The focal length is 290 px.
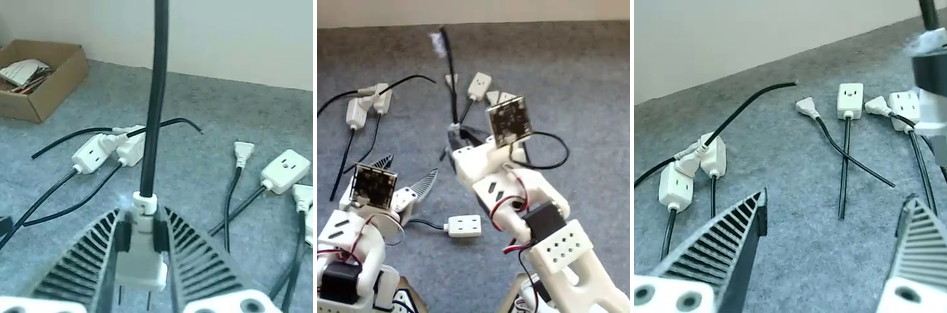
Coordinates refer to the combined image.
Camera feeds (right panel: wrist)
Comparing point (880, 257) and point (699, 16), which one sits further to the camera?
point (699, 16)

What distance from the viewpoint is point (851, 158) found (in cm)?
30.1

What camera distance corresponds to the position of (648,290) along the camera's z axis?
0.243 ft

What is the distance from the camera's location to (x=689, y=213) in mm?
292

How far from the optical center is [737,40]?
0.441 meters

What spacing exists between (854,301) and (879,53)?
1.158 feet

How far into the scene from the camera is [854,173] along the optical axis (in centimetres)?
29.8

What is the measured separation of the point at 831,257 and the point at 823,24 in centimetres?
36.7

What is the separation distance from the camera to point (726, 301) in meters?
0.082

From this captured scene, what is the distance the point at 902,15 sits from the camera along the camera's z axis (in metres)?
0.501

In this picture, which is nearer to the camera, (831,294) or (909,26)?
(831,294)

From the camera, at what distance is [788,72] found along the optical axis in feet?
1.474

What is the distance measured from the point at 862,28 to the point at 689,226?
1.350 feet

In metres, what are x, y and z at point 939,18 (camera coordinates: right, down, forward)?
(0.242, -0.226, 0.492)

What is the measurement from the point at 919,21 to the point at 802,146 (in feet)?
1.078

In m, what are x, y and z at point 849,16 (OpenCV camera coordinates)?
(0.093, -0.222, 0.474)

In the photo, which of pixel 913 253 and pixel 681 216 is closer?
pixel 913 253
